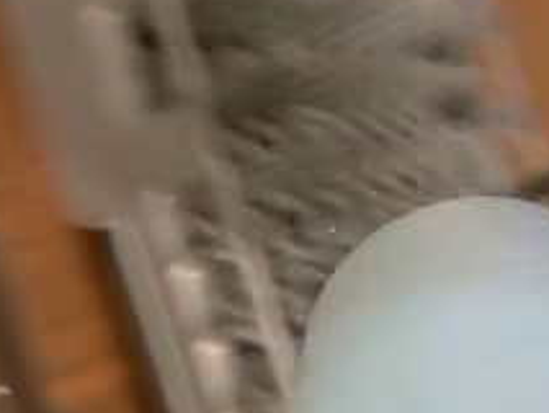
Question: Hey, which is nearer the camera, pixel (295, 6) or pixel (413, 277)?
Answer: pixel (413, 277)

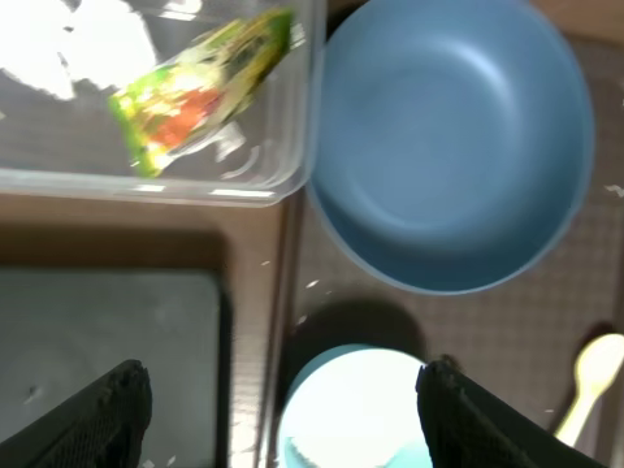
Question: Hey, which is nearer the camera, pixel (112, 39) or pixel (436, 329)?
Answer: pixel (112, 39)

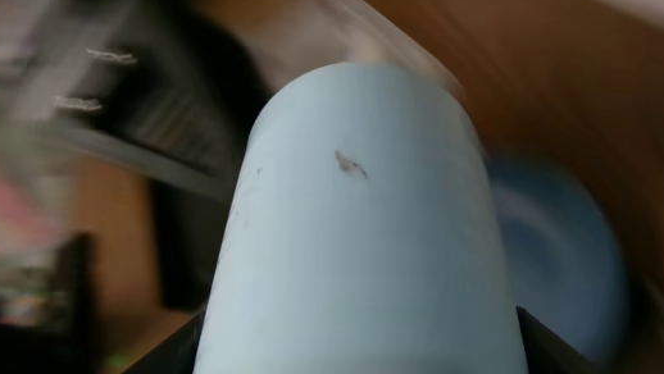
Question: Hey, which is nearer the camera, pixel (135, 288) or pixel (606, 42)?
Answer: pixel (606, 42)

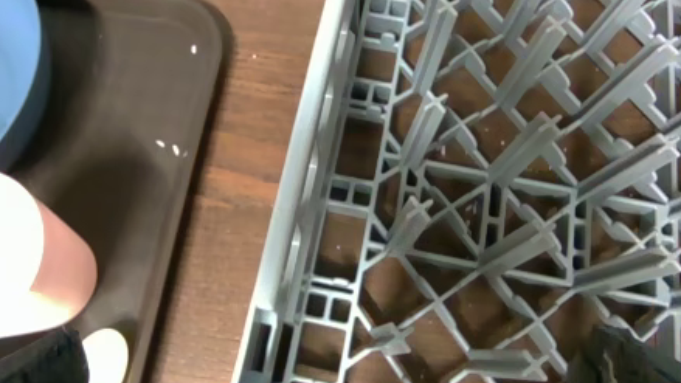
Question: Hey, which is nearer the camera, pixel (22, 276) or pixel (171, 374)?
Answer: pixel (22, 276)

